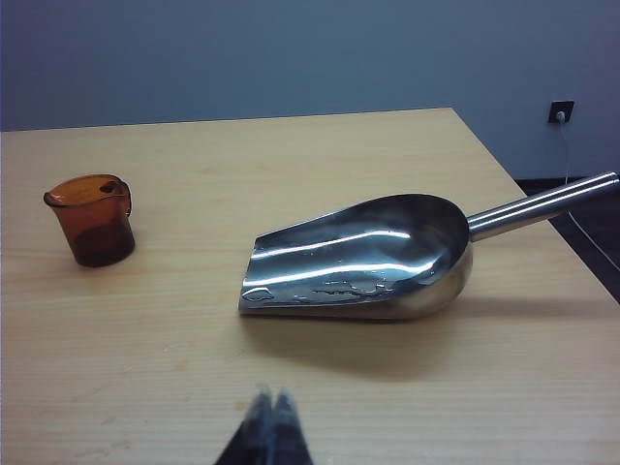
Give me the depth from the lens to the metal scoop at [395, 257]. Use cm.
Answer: About 32.4cm
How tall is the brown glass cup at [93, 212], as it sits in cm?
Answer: About 5.9cm
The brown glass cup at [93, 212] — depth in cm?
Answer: About 35.2cm
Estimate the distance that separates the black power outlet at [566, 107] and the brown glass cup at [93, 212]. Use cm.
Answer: About 195.7cm
